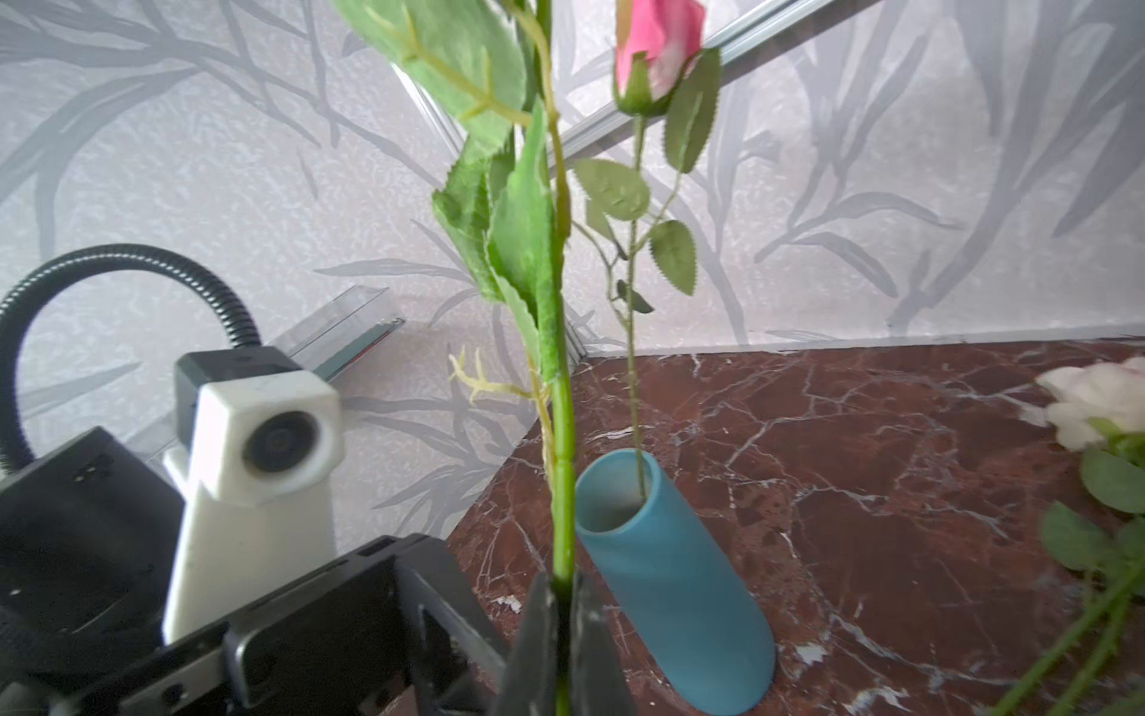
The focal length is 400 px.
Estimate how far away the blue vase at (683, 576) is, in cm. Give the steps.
Physical size ≈ 8.0 cm
Edge pixels: (626, 614), (721, 552)
Apparent size = √((721 - 626)² + (614 - 552)²) = 113 px
Distance from the camera = focal length · physical size / apparent size = 400 · 8.0 / 113 = 28.3 cm
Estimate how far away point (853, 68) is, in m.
0.407
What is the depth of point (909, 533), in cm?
35.5
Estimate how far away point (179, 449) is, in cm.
12.7
